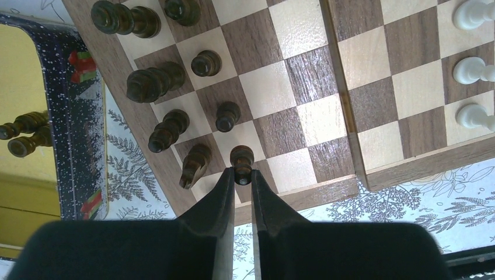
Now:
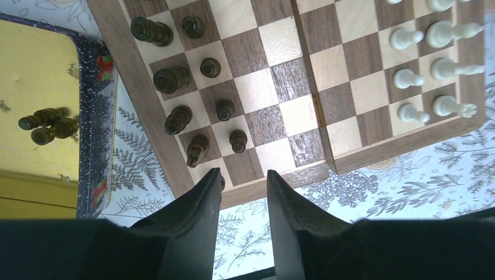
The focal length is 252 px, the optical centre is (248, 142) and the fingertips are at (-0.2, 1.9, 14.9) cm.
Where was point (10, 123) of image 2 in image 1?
out of view
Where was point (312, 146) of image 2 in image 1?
[338, 158]
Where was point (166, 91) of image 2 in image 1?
[142, 100]
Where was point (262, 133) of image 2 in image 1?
[275, 142]
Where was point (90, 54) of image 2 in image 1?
[57, 51]
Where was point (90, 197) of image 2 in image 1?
[78, 214]
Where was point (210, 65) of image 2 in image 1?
[204, 61]
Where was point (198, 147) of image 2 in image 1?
[194, 164]
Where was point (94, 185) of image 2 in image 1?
[82, 200]
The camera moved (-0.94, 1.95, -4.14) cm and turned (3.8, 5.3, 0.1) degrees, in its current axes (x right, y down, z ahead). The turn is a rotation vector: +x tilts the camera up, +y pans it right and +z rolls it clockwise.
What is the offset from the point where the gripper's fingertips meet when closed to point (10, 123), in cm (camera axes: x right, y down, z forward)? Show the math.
Same point in image 1: out of view, so can't triangulate
Estimated depth ≈ 22.3 cm
Right of the camera ≈ -21.4 cm
Down from the camera ≈ -1.7 cm
From the fingertips = (right, down, depth) - fingertips = (-21.4, -1.7, 22.3) - (-0.2, 1.9, 14.9) = (-21.2, -3.6, 7.4) cm
Between the fingers? no
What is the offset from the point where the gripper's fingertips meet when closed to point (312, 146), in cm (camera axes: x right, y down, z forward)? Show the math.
Same point in image 1: (338, 158)
Lens distortion: small
With the camera's turn undone = (338, 158) rotated by (-3.8, -5.3, -0.1) degrees = (313, 174)
Parallax in y = 174 - 146 = 28 px
Pixels from centre = 174 - 142 = 32 px
Depth = (focal length * move down - pixels from centre * move ahead) / parallax = (252 * 1.95 - 32 * (-4.14)) / 28 = (491.4 - (-132.48)) / 28 = 623.88 / 28 = 22.3 cm
Right of the camera = (x - centre x) * depth / focal length = (312 - 248) * 22.3 / 252 = 5.7 cm
Down from the camera = (y - centre y) * depth / focal length = (146 - 142) * 22.3 / 252 = 0.4 cm
From the fingertips = (right, down, depth) - fingertips = (5.7, 0.4, 22.3) - (-0.2, 1.9, 14.9) = (5.9, -1.5, 7.4) cm
Between the fingers? no
